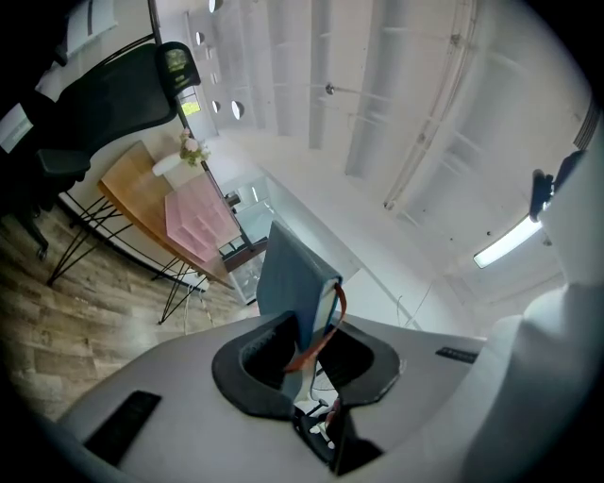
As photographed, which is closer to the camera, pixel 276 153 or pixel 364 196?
pixel 364 196

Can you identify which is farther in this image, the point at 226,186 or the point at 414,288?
the point at 226,186

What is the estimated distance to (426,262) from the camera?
1.876m

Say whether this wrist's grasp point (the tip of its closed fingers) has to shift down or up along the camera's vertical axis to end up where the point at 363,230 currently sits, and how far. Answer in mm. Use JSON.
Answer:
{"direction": "up", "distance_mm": 220}

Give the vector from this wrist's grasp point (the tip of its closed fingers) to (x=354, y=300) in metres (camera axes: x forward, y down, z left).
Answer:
(1.683, 0.762, -0.689)

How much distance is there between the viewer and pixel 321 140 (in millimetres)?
3203

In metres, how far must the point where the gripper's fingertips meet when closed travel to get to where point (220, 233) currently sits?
0.749

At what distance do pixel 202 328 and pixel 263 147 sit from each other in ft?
14.802

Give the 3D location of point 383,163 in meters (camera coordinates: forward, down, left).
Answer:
(2.243, -1.426, -1.487)

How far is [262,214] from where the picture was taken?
4.965 meters

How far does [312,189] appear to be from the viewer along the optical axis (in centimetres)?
275.7

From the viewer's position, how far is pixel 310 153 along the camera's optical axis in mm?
3461

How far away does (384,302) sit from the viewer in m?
1.725

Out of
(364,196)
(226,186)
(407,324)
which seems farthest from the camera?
(226,186)

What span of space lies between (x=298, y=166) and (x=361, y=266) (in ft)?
8.605

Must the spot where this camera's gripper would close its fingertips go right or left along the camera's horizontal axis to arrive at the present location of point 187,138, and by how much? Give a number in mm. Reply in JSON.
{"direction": "left", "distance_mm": 599}

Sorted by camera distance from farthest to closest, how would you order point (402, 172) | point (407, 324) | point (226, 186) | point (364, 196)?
point (226, 186), point (364, 196), point (402, 172), point (407, 324)

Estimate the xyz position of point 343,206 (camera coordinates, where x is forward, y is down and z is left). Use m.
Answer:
(2.528, -0.637, -0.753)

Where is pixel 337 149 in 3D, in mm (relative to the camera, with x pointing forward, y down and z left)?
(2987, -2159, -810)

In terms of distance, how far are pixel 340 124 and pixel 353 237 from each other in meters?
2.431

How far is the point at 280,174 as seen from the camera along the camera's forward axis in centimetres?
303.0

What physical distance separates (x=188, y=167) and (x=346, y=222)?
7.260ft

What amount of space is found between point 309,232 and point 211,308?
3379 millimetres

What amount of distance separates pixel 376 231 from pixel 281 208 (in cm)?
340.6

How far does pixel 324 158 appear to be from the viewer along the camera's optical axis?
332.9 centimetres

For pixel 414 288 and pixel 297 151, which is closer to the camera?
pixel 414 288

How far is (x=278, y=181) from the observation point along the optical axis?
2905 mm
